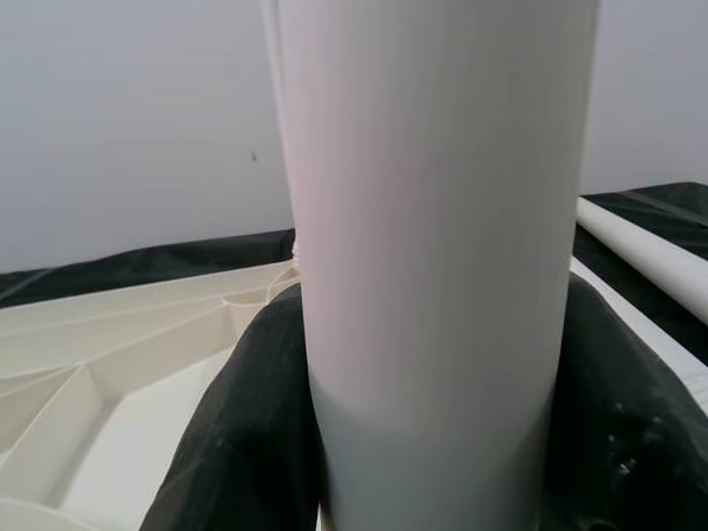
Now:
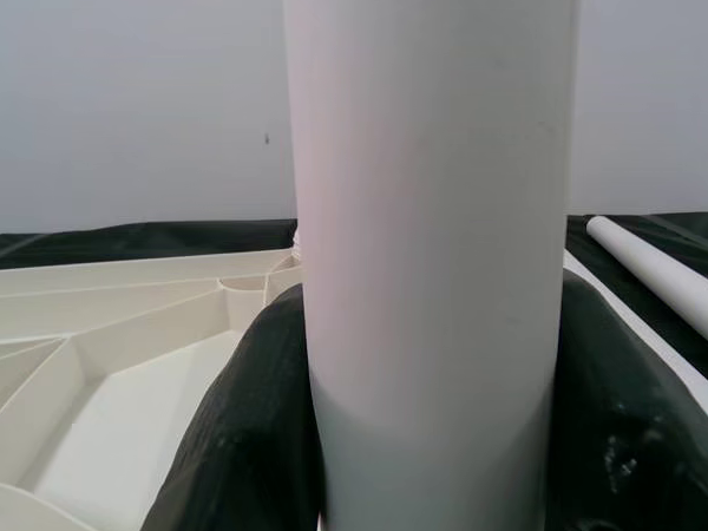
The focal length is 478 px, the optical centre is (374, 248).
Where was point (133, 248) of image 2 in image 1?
[137, 273]
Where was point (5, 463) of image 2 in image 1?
[36, 482]
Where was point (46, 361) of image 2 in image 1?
[64, 387]
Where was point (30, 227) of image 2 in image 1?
[37, 263]
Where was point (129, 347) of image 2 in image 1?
[140, 367]
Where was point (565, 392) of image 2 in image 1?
on the gripper
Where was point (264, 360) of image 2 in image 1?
on the gripper
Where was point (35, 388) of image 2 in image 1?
[57, 413]
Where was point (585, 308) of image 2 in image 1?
on the gripper
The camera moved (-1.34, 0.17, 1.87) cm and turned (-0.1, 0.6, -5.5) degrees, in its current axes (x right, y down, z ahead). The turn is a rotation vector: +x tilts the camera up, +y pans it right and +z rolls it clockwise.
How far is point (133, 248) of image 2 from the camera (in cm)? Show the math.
In image 1: (137, 273)
Lens distortion: small
Without the rotation = (137, 273) rotated by (0.1, -0.6, 5.5) degrees = (129, 249)
Shift in x = 129 - 133 = -4 px, too small to triangulate
Depth by eye ~ 51.0 cm
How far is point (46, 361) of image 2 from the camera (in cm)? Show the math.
In image 1: (64, 387)
Lens distortion: small
Without the rotation = (64, 387) rotated by (0.1, -0.6, 5.5) degrees = (45, 356)
Shift in y = 356 - 361 = -5 px, too small to triangulate
Depth by eye ~ 26.7 cm
